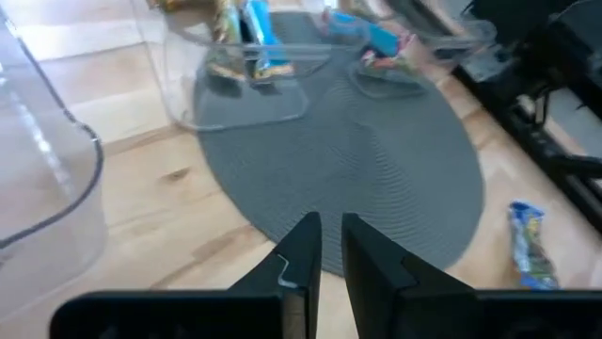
Input: Could you estimate how far the surface at (417, 274) is from the camera? Reply in plain English.
Output: Close to 6.4 centimetres.
Input: Which is farther out, the surface at (157, 162) or the surface at (390, 155)? Reply in plain English.
Output: The surface at (390, 155) sits farther back.
Input: camera to the surface at (512, 129) distance pls
Reply in plain English.
Output: The surface at (512, 129) sits about 48.4 centimetres away.
Input: farther from camera: the surface at (65, 222) than the surface at (132, 171)? Write 1 for yes and 0 for no.
Output: 0
Input: Would you say the surface at (191, 233) lies more than 50 centimetres from where the camera is? Write 1 for yes and 0 for no.
Output: 0
Input: Checking: how far is the surface at (512, 129) from the surface at (157, 162)? Reply in plain English.
Output: Roughly 51.5 centimetres.
Input: Distance from the surface at (132, 171) to the surface at (65, 222)? Reply in plain English.
Output: Approximately 5.5 centimetres.
Input: The surface at (417, 274) to the surface at (191, 233), how far? Reply in plain English.
Output: Roughly 20.1 centimetres.
